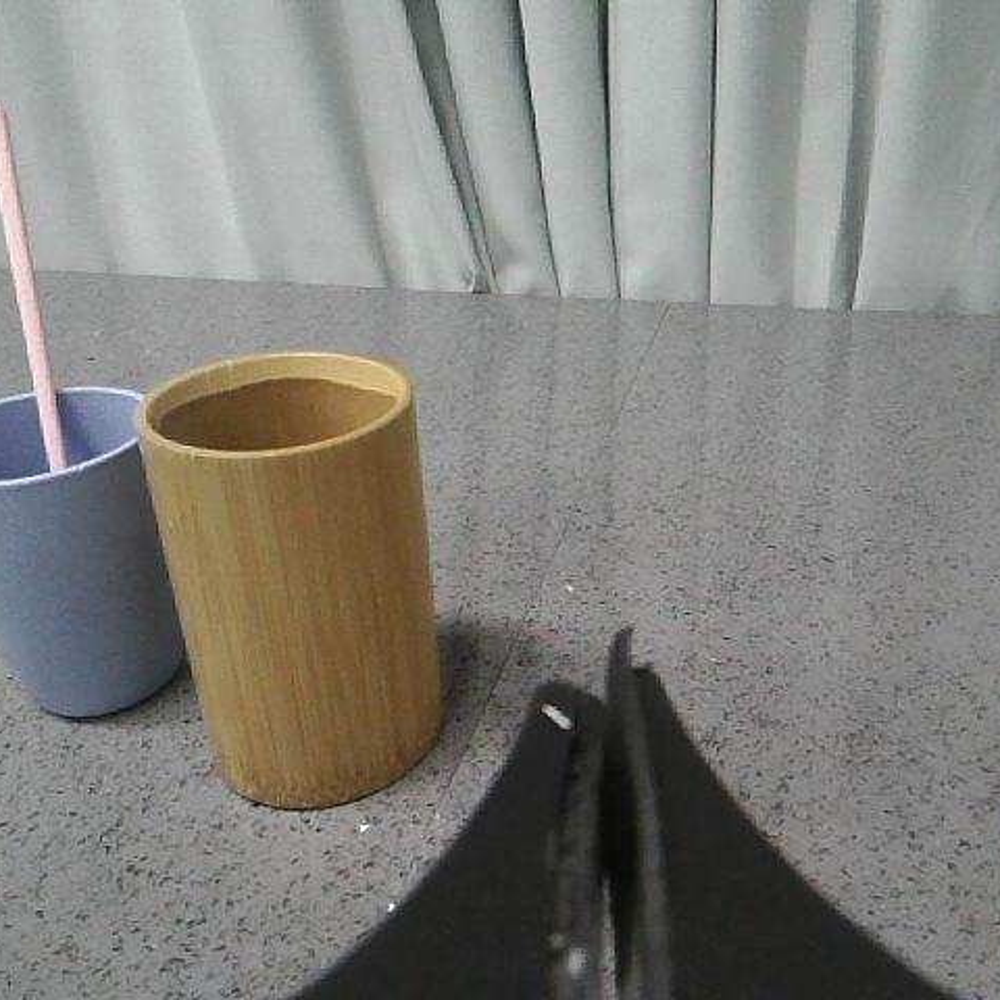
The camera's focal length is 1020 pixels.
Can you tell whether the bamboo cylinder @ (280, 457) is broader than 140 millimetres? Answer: Nope
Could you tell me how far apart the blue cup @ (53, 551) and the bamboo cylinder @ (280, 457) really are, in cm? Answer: 11.0 centimetres
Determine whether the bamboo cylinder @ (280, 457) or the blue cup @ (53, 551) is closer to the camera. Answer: The bamboo cylinder
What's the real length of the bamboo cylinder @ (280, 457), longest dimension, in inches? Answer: 5.9 inches
